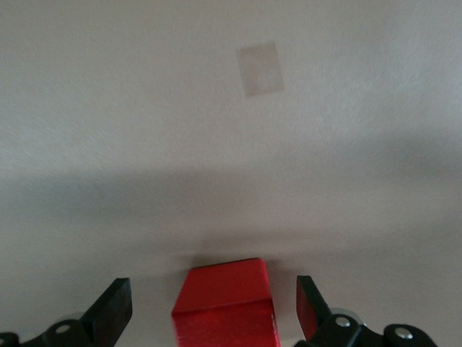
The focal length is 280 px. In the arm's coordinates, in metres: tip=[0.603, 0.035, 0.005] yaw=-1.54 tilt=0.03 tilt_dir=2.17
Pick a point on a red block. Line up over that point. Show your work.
Red block: pixel (225, 303)
Where the gripper would land: (215, 282)
Gap right in the image ~ 0.007 m
Gap up in the image ~ 0.006 m (as if seen from straight overhead; perspective puts the point's pixel below the landing spot)
Image right, in the arm's axes = (cos(yaw), sin(yaw)) = (cos(-1.54), sin(-1.54)) = (0.031, -1.000)
Image up, in the arm's axes = (-sin(yaw), cos(yaw)) = (1.000, 0.031)
Move = gap right * image right + gap up * image up = 0.007 * (0.031, -1.000) + 0.006 * (1.000, 0.031) = (0.006, -0.007) m
Target = tip + move = (0.603, 0.035) + (0.006, -0.007) = (0.609, 0.028) m
Distance to move = sqrt(0.006**2 + (-0.007)**2) = 0.009 m
Lined up already (within 0.02 m)? 0.009 < 0.02, so yes
